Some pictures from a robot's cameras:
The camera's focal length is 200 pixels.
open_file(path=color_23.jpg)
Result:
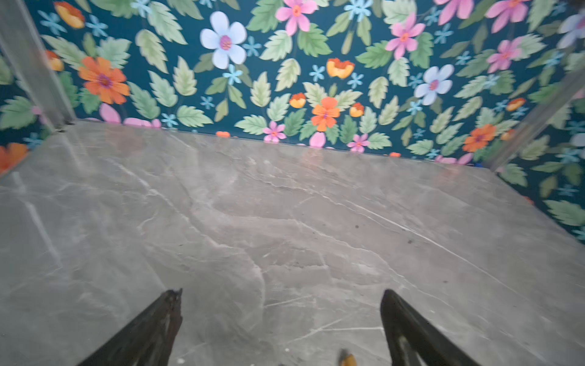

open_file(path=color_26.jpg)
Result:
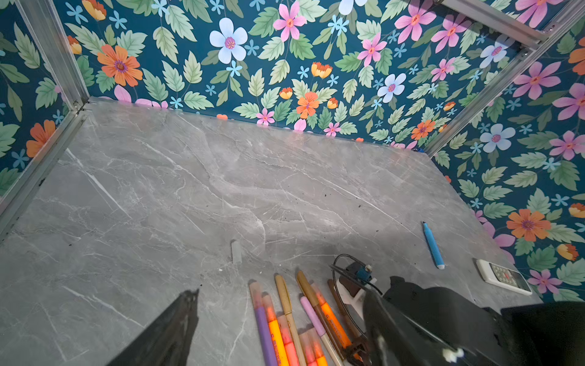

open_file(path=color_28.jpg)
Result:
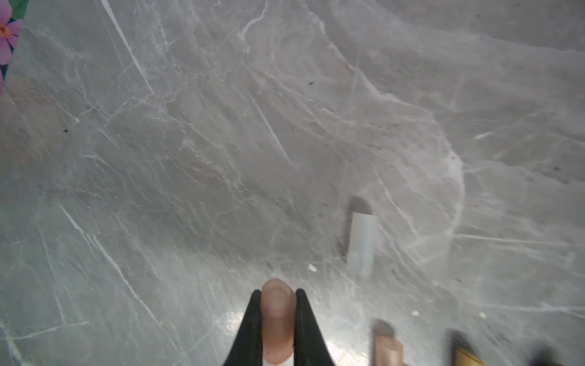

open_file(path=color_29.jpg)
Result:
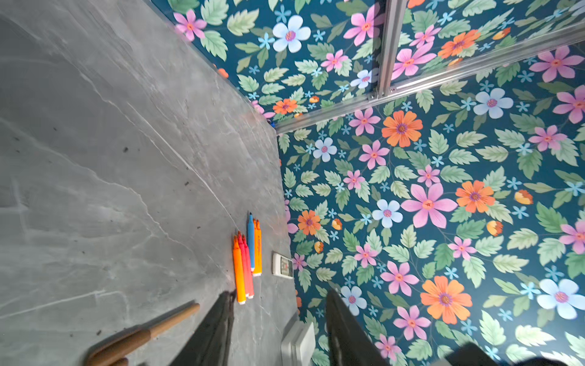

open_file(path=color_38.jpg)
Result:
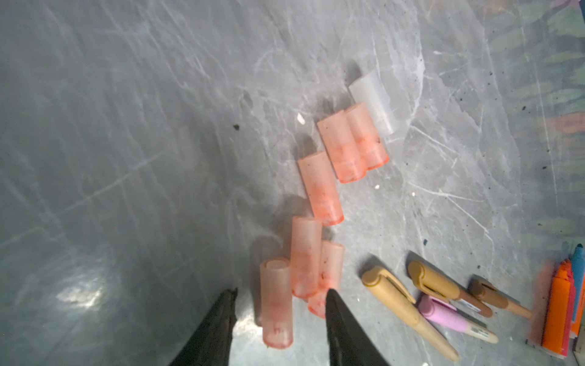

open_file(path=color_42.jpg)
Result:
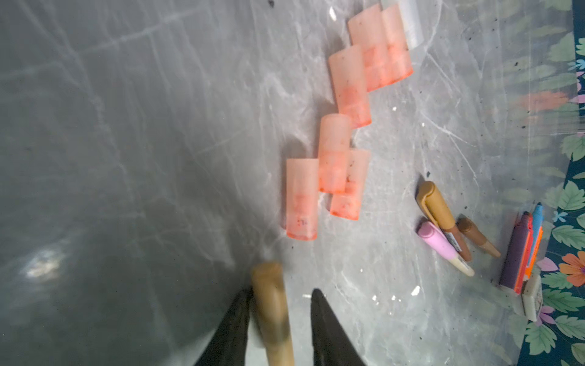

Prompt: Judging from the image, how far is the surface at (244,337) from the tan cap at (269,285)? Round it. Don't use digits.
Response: Two centimetres.

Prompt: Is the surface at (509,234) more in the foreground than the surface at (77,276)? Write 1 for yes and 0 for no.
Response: 0

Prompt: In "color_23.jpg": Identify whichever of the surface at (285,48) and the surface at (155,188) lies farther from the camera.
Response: The surface at (285,48).

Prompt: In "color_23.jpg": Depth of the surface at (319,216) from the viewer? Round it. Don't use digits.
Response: Thirty-seven centimetres.

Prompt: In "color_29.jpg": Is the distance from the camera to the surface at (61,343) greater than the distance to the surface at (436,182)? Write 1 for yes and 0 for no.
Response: 0

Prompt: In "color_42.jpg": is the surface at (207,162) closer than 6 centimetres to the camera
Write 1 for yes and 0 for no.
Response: 0

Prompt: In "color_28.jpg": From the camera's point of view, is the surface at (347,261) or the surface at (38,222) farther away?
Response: The surface at (38,222).

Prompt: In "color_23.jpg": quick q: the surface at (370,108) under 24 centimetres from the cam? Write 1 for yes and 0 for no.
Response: 0

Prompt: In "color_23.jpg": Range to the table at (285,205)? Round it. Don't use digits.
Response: Thirty-seven centimetres.

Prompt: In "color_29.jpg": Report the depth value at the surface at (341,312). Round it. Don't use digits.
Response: Eight centimetres.

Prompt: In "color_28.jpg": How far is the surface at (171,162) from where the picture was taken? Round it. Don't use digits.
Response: Sixteen centimetres.

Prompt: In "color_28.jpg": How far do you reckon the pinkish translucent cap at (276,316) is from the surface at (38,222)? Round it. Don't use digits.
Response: Twenty-two centimetres.

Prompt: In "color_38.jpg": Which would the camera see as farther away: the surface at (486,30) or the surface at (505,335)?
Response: The surface at (505,335).

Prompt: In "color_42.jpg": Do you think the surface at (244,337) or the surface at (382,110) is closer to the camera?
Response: The surface at (244,337).

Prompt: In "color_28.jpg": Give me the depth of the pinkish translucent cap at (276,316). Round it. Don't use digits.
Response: Eight centimetres.

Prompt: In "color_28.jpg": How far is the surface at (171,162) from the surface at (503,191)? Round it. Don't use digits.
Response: Twenty-three centimetres.

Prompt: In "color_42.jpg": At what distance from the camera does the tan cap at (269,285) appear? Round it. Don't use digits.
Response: Nine centimetres.

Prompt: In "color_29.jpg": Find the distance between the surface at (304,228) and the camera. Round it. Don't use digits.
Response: Seventy-eight centimetres.

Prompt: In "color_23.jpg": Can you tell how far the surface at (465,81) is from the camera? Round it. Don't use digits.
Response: Fifty centimetres.

